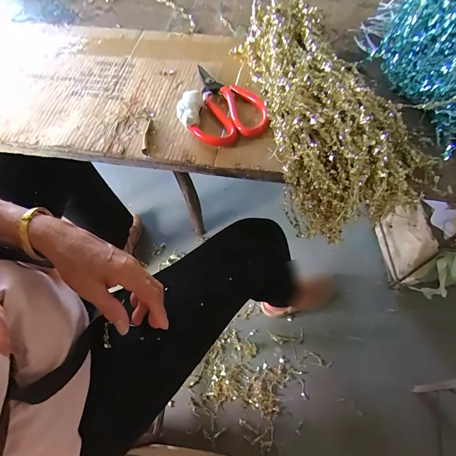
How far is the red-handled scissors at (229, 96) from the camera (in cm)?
43.5
